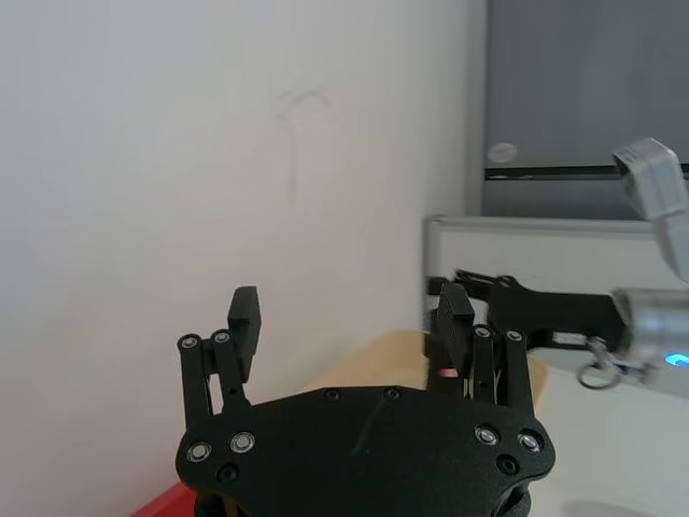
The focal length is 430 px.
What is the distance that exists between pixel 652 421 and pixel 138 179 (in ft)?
2.48

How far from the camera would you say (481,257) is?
86.2cm

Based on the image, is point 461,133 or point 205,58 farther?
point 461,133

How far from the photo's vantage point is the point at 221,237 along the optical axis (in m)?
0.49

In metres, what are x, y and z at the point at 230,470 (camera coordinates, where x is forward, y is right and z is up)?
(0.106, -0.028, -0.053)

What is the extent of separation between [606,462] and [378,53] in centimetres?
71.0

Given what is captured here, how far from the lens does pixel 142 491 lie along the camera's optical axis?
1.348 ft

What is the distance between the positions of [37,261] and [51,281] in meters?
0.02

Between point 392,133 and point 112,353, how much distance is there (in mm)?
598

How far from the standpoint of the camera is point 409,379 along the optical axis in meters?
0.69

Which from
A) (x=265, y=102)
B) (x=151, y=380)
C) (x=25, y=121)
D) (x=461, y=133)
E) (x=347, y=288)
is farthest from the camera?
(x=461, y=133)

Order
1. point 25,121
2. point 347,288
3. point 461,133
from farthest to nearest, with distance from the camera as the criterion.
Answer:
point 461,133 → point 347,288 → point 25,121

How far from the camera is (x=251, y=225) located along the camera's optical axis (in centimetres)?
53.2

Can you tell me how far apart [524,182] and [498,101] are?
0.23m

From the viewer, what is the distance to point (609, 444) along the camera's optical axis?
590mm

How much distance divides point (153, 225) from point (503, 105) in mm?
994

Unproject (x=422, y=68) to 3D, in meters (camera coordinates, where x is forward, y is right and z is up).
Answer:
(0.859, 0.161, 0.390)

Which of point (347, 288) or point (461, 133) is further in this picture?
point (461, 133)

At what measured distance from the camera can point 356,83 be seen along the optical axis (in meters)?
0.68

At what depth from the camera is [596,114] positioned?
100.2 cm

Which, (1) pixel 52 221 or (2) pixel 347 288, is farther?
(2) pixel 347 288

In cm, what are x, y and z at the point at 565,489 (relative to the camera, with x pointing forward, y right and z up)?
(52.9, 28.0, -28.9)

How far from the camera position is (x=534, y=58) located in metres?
1.06
